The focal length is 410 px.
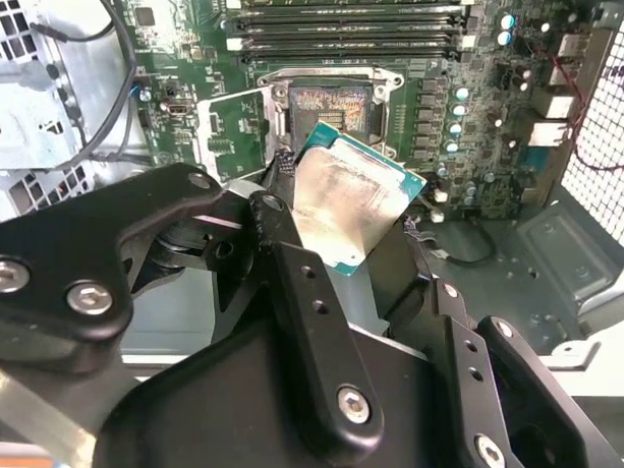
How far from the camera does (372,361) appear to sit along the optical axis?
0.082m

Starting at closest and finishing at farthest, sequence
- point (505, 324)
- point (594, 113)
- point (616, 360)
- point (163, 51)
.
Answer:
point (505, 324) → point (616, 360) → point (594, 113) → point (163, 51)

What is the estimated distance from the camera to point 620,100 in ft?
0.739

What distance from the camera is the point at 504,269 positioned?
298mm

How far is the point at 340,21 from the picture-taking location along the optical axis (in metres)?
0.258

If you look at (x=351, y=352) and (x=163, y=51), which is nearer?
(x=351, y=352)

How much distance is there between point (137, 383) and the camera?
0.204ft

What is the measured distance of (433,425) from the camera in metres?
0.075

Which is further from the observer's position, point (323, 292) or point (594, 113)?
point (594, 113)

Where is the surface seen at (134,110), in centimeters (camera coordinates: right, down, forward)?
(-13.8, -9.6, 31.2)

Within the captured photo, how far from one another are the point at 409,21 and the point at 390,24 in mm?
12

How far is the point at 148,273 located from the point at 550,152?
299 mm

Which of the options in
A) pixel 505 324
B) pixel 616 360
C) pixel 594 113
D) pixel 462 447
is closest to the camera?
pixel 462 447

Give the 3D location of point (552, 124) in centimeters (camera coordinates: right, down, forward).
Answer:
(16.1, -7.3, 26.7)

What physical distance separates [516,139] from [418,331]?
0.800ft

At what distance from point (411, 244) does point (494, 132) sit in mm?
209

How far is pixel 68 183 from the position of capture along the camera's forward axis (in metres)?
0.317

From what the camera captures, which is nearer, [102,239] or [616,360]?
[102,239]

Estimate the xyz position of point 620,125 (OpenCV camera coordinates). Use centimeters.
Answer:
(17.5, -6.1, 22.5)

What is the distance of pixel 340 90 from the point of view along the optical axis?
0.926 ft

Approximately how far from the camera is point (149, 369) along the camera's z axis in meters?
0.237

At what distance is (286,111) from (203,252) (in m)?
0.209

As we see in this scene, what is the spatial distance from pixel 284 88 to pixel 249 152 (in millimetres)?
60
